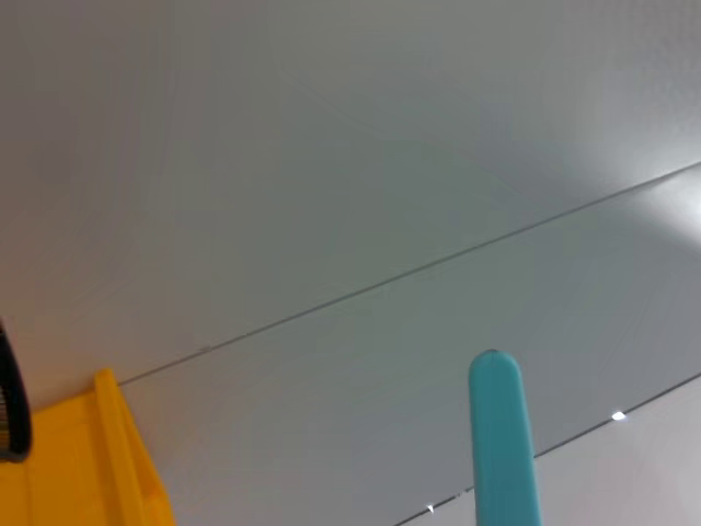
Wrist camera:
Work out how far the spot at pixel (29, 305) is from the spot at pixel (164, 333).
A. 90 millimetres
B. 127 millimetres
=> A. 90 millimetres
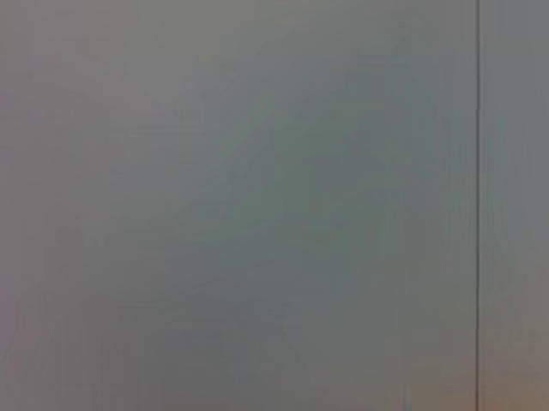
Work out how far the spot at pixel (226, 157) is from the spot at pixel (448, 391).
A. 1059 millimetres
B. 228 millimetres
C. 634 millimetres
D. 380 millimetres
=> B. 228 millimetres
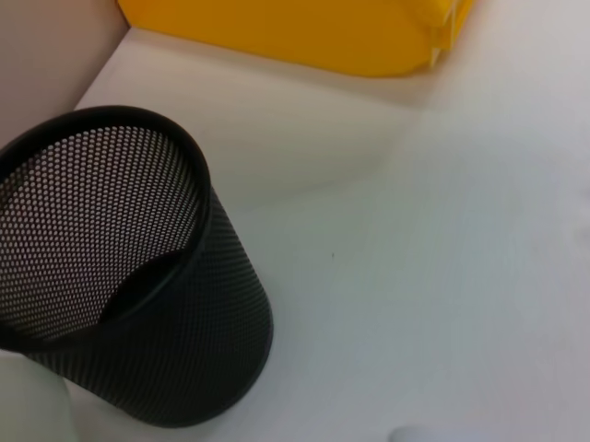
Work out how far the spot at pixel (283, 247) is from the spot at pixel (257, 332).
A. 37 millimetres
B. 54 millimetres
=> B. 54 millimetres
